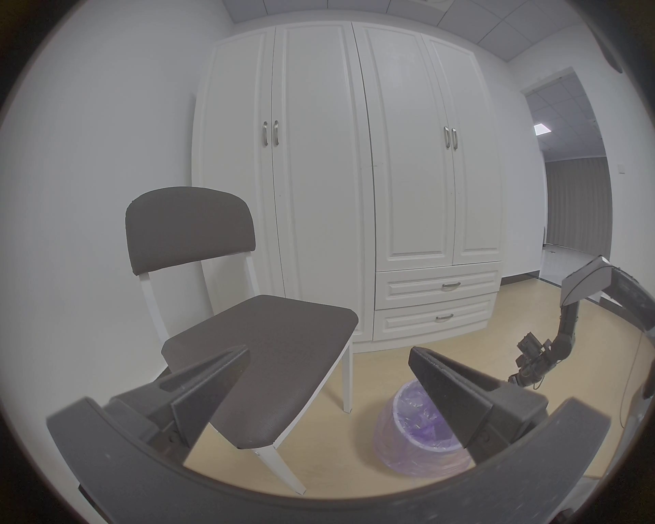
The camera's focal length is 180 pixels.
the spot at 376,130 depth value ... 0.61 m
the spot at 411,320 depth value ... 0.81 m
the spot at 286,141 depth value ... 0.61 m
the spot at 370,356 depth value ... 0.83 m
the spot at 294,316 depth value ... 0.44 m
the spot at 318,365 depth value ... 0.27 m
